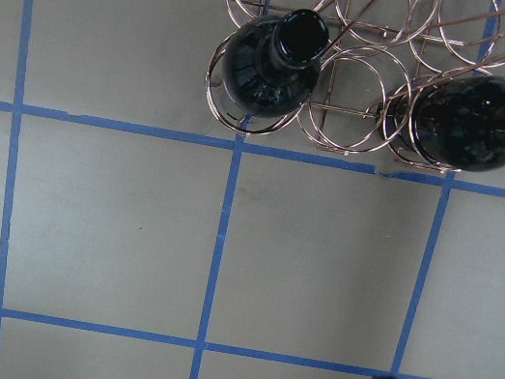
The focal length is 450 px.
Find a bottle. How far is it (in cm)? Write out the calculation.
Position in the image: (257, 87)
Endpoints: (275, 16), (275, 116)
Apparent size = 116 − 16 = 100 px
Real size ≈ 6.7 cm
Distance from the camera = focal length × real size ÷ apparent size = 450 × 6.7 ÷ 100 = 30.1 cm
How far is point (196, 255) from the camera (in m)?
0.51
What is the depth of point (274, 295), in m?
0.52
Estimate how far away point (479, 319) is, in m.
0.52
